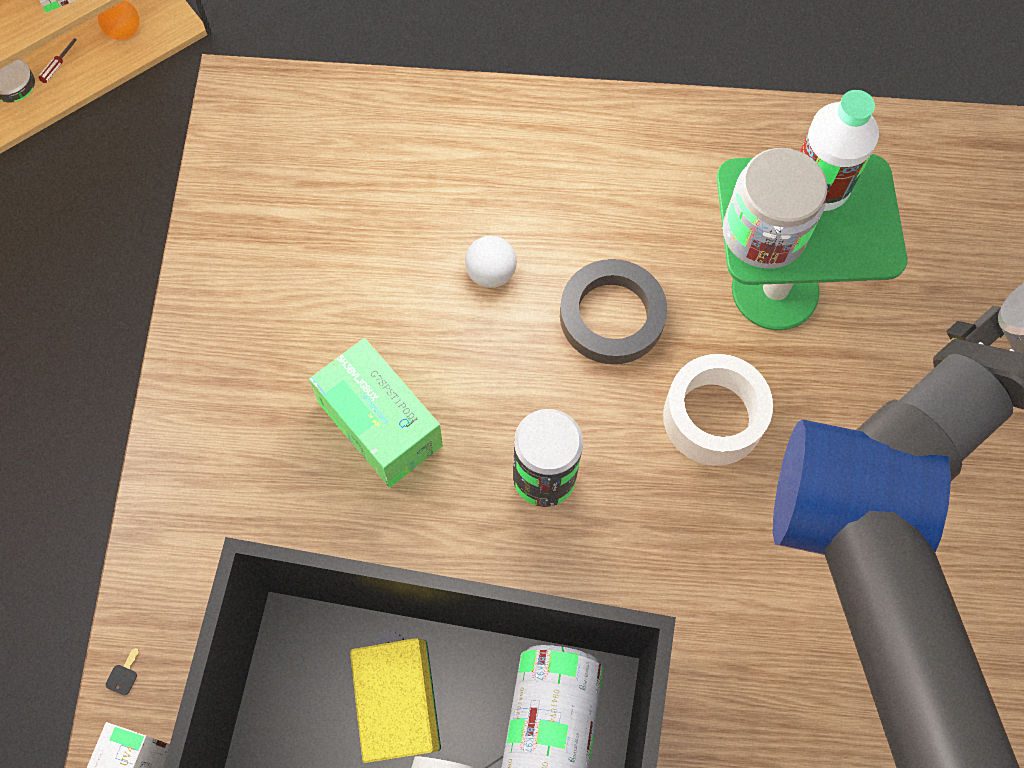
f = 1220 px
Q: Please compute the straight-line distance between the jar at pixel x=775, y=208 and the bottle at pixel x=842, y=143.
A: 8.8cm
Q: From the camera, how far is point x=159, y=540?
A: 124.5cm
Q: What depth does the camera see the sponge at pixel x=395, y=700 at?
A: 114.0cm
Q: Distance of point x=807, y=315 from the lens?
A: 133.6cm
